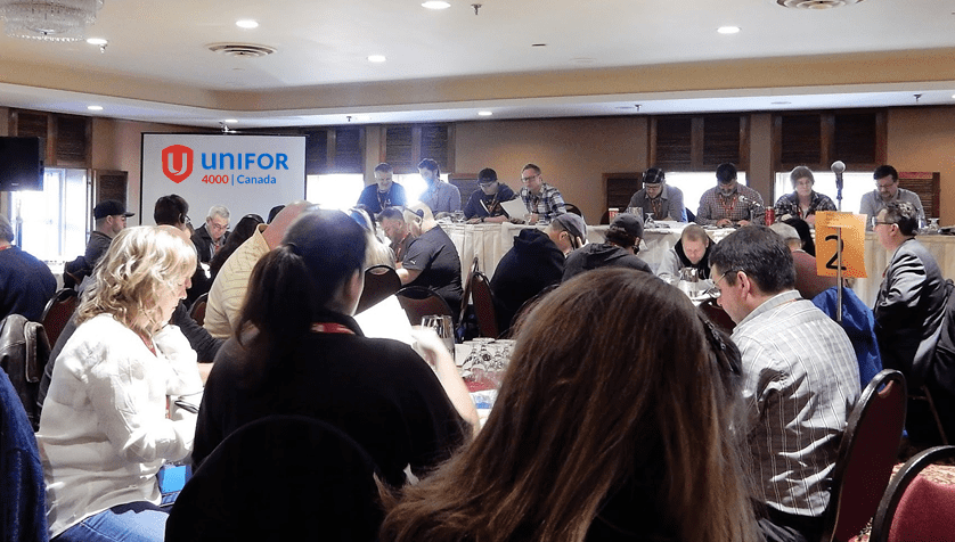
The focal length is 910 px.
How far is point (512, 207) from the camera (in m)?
8.734
